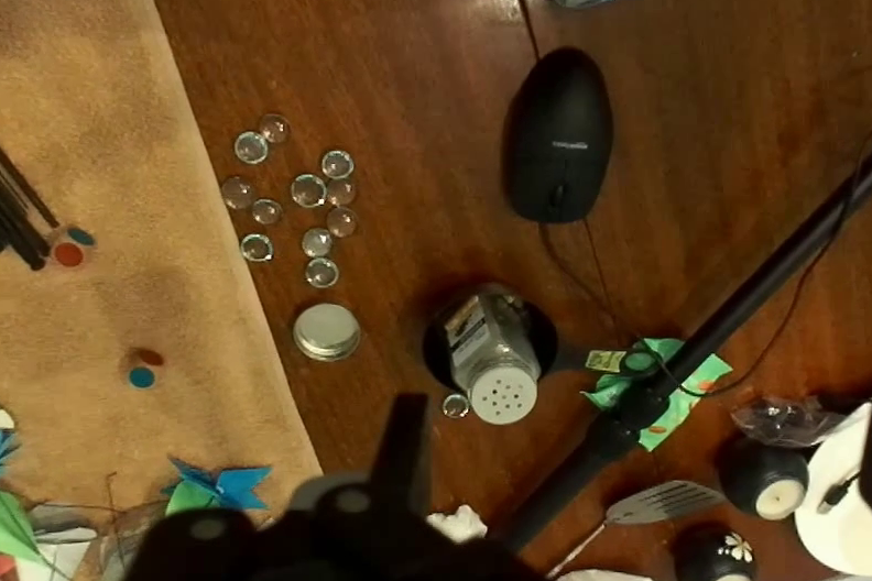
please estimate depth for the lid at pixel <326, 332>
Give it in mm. 550 millimetres
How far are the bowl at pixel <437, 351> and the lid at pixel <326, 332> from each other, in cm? 8 centimetres
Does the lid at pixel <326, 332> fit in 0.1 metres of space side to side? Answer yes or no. yes
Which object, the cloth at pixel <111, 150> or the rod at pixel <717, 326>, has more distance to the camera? the rod
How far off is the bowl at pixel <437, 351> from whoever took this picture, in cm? 54 centimetres
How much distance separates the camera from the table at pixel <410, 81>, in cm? 48 centimetres
